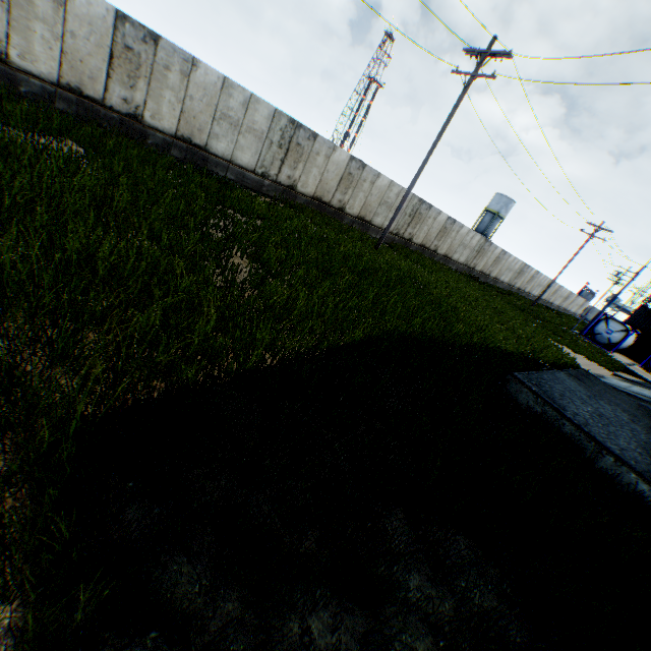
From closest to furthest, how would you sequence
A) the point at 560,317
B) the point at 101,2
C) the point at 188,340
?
the point at 188,340 → the point at 101,2 → the point at 560,317

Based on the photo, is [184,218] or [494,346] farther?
[494,346]

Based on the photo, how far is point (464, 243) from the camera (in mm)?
28578

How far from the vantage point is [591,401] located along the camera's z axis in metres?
9.16

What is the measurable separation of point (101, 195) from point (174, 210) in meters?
1.54

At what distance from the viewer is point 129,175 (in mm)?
7863

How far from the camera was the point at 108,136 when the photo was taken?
10312 mm

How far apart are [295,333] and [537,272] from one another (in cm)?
4487

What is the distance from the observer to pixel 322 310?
263 inches

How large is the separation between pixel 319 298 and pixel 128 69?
1168 cm

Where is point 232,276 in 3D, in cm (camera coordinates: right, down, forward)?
(-174, -92, 608)

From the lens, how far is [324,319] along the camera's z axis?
620 cm

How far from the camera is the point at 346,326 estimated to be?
643 centimetres

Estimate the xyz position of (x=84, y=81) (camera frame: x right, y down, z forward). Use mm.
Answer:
(-8199, -8303, 11094)

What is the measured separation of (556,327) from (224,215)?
29.7 m

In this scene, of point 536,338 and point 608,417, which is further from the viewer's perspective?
point 536,338

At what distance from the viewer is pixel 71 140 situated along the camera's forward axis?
370 inches

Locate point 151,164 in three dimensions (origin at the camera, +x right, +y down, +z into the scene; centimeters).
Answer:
(-586, -541, 1093)

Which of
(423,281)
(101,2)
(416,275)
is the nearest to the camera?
(101,2)

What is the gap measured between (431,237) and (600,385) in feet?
54.5

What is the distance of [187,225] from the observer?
744cm

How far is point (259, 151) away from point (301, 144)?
7.24 ft
